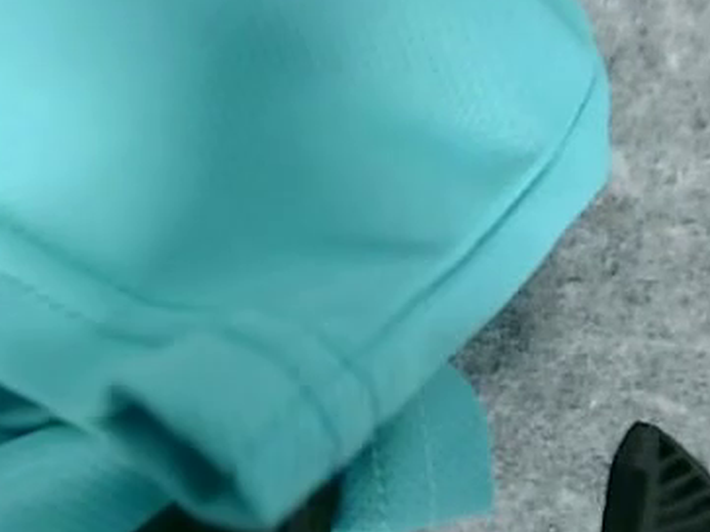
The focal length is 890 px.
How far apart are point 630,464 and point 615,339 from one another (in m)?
0.05

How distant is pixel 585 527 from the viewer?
15.2cm

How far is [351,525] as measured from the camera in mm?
122

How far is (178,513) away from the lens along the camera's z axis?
0.10 meters

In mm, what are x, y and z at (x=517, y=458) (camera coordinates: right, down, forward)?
(29, 34, 156)

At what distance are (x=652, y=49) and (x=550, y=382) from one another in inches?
2.57

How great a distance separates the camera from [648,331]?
0.16 metres

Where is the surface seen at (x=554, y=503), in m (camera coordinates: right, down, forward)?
(0.035, 0.042, 0.154)

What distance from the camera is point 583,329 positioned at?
15.8 cm

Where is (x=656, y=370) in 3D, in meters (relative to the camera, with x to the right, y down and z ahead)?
(0.053, 0.019, 0.154)

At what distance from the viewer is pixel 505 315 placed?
0.530ft

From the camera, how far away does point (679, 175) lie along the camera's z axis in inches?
6.27

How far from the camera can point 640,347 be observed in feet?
0.51

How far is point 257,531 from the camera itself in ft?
0.34
